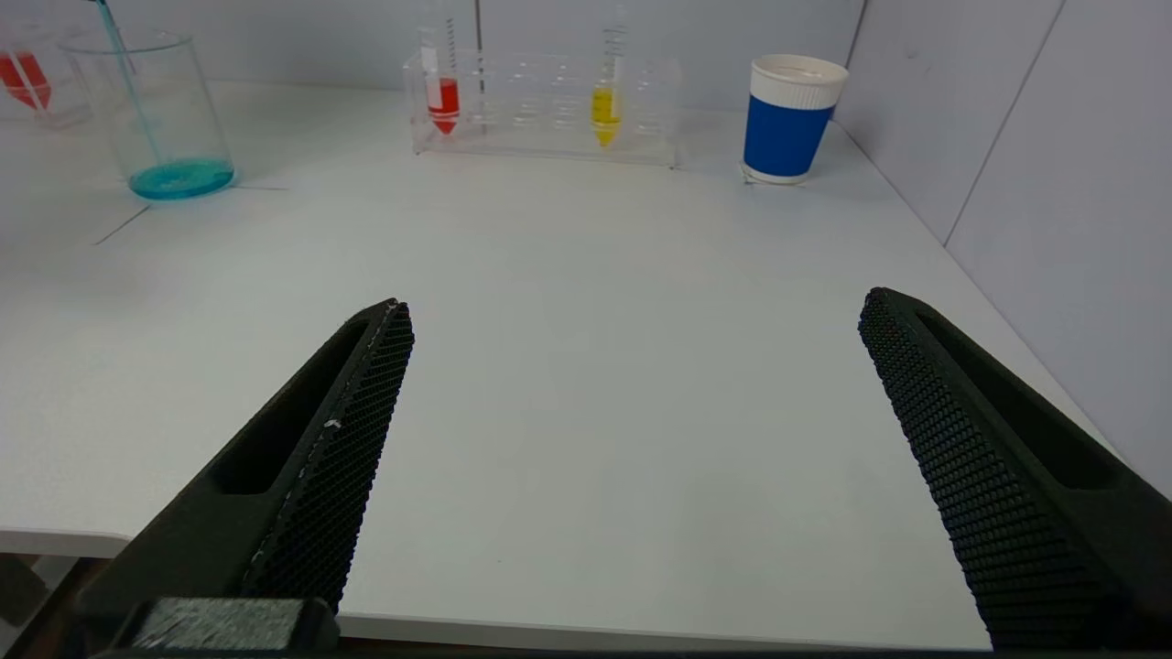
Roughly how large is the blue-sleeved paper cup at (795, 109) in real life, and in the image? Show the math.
Actual size: about 11.0 cm
Edges: (788, 183), (801, 56)
Apparent size = sqrt((801 - 788)^2 + (183 - 56)^2) = 128 px
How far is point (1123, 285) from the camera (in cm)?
29.0
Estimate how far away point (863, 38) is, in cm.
60.7
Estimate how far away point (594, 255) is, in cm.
40.5
